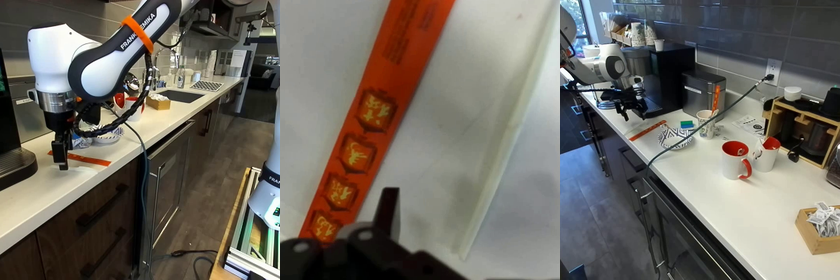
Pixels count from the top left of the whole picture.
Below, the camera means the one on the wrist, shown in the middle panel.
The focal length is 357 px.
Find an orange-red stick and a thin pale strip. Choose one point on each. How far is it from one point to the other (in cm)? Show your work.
Orange-red stick: at (380, 110), depth ≈ 18.6 cm
Thin pale strip: at (512, 134), depth ≈ 18.5 cm
Gap in the image plane ≈ 6.9 cm
Depth gap = 18.6 − 18.5 = 0.1 cm
Distance = √(gap in the image plane² + depth gap²) = √(6.9² + 0.1²) = 6.9 cm
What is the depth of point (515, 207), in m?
0.20
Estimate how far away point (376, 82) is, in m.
0.18
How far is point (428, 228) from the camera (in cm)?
21.3
